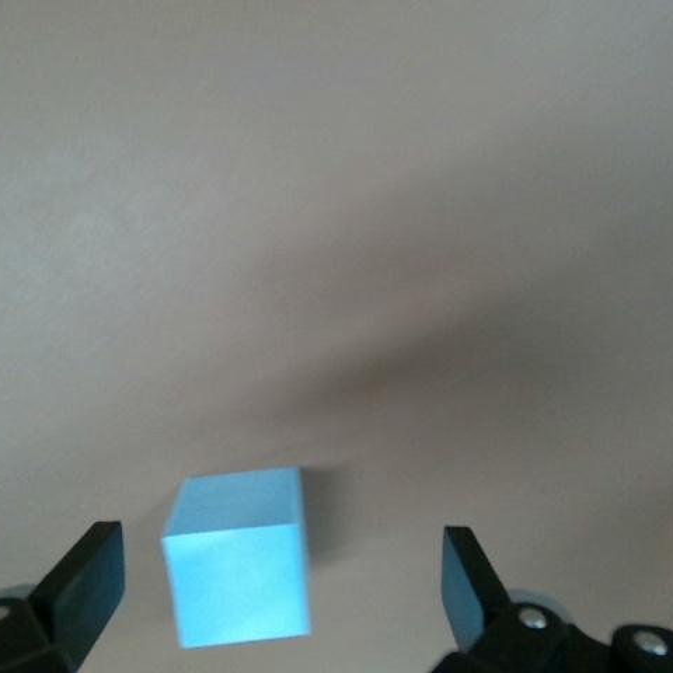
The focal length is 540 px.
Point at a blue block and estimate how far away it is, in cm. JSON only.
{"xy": [233, 540], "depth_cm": 23.9}
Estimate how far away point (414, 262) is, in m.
0.282
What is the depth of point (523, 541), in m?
0.321
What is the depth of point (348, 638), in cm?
32.9
